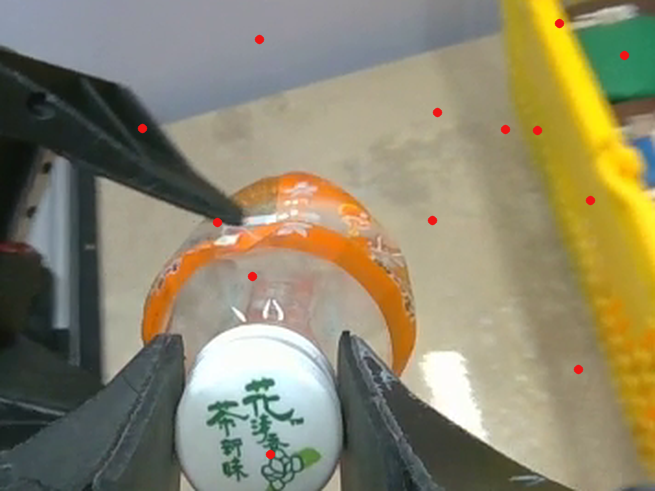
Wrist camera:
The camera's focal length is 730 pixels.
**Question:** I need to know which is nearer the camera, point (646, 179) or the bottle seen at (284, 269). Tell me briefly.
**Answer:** The bottle seen at (284, 269) is closer to the camera.

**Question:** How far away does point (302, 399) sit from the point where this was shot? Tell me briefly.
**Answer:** It's roughly 122 millimetres from the lens.

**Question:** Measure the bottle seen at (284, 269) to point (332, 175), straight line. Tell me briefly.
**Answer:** Somewhere around 537 millimetres.

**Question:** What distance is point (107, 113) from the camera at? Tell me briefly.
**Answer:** 258 millimetres from the camera.

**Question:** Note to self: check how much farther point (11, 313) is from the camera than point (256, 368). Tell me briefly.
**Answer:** By about 170 millimetres.

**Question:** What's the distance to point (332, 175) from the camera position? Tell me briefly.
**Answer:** Maybe 702 millimetres.

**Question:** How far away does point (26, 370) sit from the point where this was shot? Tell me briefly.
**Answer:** 275 millimetres.

